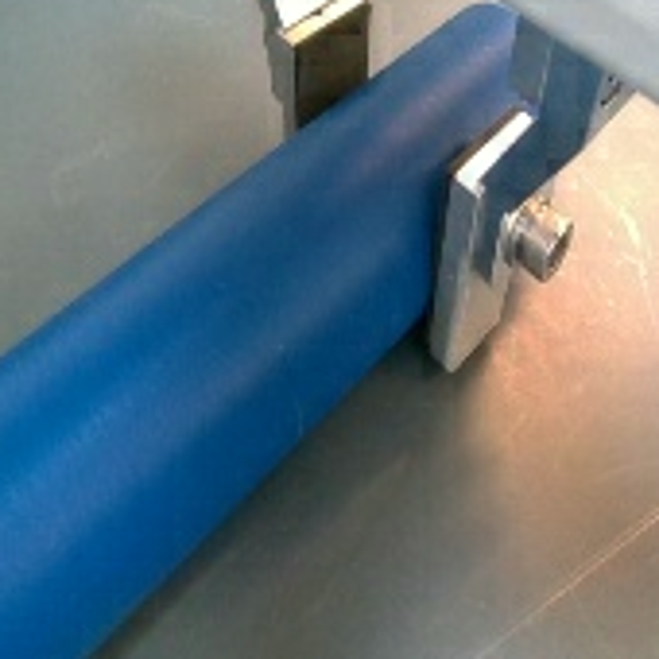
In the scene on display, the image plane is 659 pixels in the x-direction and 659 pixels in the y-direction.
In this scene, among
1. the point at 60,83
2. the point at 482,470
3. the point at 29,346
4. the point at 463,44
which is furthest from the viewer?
the point at 60,83

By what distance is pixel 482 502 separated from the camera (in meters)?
0.126

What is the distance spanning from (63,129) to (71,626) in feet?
0.410

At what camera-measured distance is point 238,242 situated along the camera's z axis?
11.7cm

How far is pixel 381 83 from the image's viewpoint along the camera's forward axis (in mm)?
144

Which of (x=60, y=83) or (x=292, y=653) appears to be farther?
(x=60, y=83)

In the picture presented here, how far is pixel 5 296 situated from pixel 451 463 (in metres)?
0.114

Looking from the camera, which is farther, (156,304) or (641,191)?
(641,191)

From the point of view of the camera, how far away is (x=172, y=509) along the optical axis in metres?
0.106

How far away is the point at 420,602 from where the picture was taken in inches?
4.57

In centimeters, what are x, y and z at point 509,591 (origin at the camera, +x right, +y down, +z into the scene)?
(3.6, 3.9, 11.7)

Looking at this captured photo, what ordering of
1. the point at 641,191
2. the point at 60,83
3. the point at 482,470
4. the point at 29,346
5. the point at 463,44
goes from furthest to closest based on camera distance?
1. the point at 60,83
2. the point at 641,191
3. the point at 463,44
4. the point at 482,470
5. the point at 29,346

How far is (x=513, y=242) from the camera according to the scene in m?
0.124

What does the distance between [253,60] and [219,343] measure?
11.6 cm

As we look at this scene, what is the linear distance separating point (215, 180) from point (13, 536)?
10.1 cm

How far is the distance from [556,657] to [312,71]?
0.358 feet

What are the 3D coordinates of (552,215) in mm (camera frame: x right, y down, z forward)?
(45, -17, 122)

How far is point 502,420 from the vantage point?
136 mm

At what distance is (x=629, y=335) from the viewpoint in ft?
0.484

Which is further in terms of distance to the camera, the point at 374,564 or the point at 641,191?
the point at 641,191

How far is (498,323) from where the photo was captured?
5.89 inches

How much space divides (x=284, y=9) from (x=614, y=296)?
97mm

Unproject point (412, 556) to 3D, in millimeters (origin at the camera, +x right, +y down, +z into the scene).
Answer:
(17, 34, 121)
